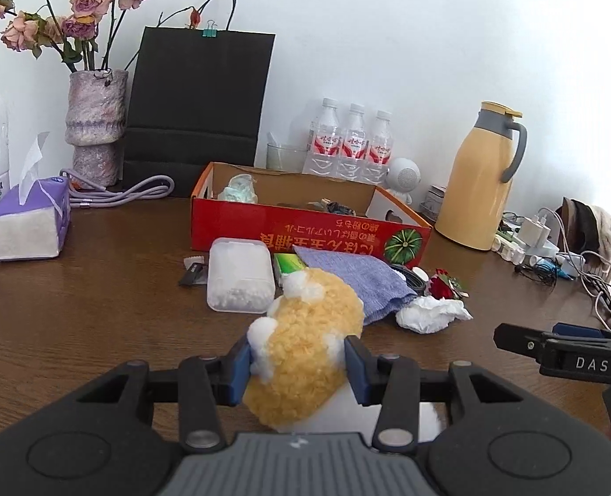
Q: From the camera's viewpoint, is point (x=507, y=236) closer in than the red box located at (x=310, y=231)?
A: Nope.
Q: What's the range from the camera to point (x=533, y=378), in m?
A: Approximately 0.276m.
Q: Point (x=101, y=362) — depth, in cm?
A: Approximately 20.7cm.
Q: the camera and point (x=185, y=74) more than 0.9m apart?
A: Nope.
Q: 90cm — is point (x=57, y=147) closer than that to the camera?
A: Yep.
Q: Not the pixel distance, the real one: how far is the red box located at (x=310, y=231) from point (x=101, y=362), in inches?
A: Approximately 11.1in.
